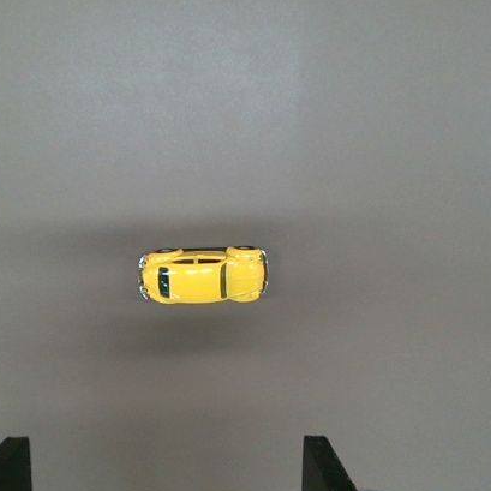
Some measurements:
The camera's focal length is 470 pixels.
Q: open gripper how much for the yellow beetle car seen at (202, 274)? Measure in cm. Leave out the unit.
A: 4.6
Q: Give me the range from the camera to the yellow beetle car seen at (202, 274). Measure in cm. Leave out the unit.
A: 38.2
